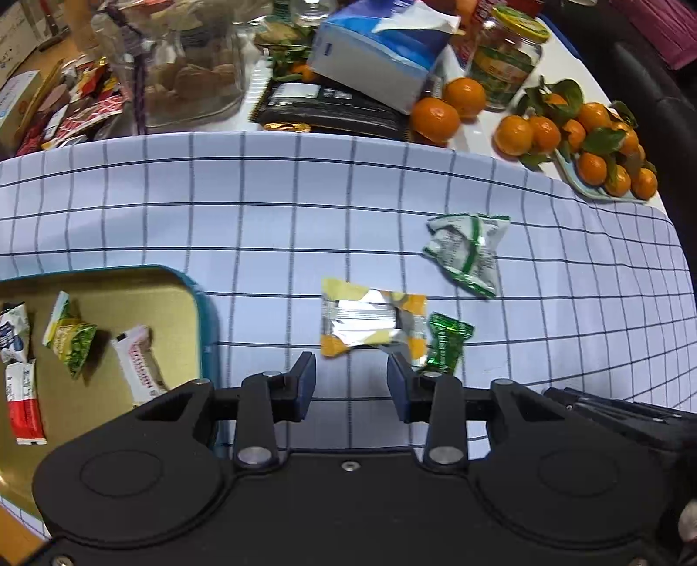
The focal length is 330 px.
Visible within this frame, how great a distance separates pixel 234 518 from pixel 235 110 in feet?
1.052

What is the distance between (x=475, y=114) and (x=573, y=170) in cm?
15.2

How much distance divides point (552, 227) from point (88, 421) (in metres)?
0.447

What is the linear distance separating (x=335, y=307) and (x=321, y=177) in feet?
0.334

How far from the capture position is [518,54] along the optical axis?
0.786ft

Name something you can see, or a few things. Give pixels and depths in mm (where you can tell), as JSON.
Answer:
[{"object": "dark packet", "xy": [330, 109], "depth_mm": 256}, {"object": "green-lidded jar", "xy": [507, 65], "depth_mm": 250}, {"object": "glass jar", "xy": [183, 65]}, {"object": "white-and-green packet", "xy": [468, 252], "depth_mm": 225}, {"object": "yellow-and-silver packet", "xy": [370, 315], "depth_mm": 211}, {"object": "green foil candy", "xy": [446, 343], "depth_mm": 211}]

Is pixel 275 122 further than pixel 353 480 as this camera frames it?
Yes

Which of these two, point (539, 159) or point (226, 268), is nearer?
point (226, 268)

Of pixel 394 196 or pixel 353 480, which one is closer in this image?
pixel 353 480

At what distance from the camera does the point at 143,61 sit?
6.00 inches

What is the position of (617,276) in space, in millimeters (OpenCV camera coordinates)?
(287, -8, 266)

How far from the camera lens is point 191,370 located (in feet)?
0.664

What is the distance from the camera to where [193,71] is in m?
0.225

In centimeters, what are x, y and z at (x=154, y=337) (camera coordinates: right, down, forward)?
(-14.5, 3.9, 20.5)

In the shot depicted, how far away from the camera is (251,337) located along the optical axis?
0.217 meters

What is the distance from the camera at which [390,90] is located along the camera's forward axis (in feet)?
0.800

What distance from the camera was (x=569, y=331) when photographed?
0.789ft

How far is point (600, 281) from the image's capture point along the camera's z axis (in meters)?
0.261
